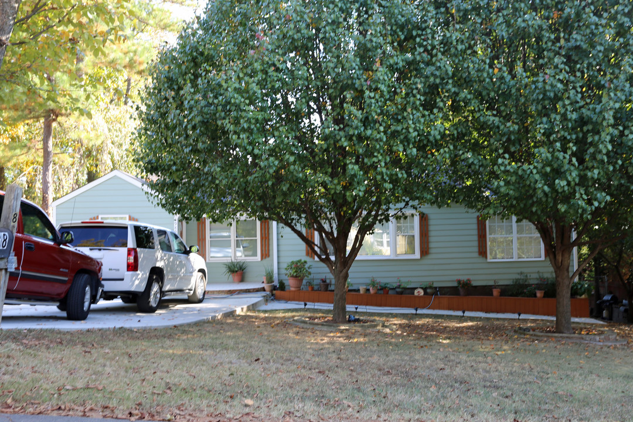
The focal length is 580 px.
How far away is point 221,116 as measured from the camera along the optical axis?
9.15 meters

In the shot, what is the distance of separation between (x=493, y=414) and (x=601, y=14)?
284 inches

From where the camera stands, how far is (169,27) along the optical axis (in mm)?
21781

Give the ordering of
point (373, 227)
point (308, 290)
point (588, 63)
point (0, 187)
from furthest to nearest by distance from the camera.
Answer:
point (0, 187)
point (308, 290)
point (373, 227)
point (588, 63)

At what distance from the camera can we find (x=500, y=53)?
32.3 ft

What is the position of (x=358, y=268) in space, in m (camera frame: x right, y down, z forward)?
(1.28, 1.75, 17.66)

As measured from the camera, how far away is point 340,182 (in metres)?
9.73

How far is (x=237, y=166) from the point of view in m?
9.73

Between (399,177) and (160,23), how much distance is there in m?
15.2

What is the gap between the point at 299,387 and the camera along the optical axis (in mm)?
5910

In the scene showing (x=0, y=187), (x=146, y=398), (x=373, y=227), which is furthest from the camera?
(x=0, y=187)

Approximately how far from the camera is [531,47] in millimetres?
9680

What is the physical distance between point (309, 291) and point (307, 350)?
8633mm

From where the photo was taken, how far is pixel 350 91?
939cm

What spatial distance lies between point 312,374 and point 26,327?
455 cm

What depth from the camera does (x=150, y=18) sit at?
810 inches

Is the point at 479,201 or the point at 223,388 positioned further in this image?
the point at 479,201

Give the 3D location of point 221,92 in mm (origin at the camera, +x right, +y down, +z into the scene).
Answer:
(-1497, -1868, 9133)

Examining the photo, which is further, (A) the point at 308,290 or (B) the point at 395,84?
(A) the point at 308,290

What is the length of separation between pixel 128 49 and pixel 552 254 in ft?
44.0

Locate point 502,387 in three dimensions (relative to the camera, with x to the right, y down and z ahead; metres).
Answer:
(2.04, 1.94, 6.34)

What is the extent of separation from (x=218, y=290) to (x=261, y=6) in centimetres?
922

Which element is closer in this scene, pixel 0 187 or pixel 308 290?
pixel 308 290
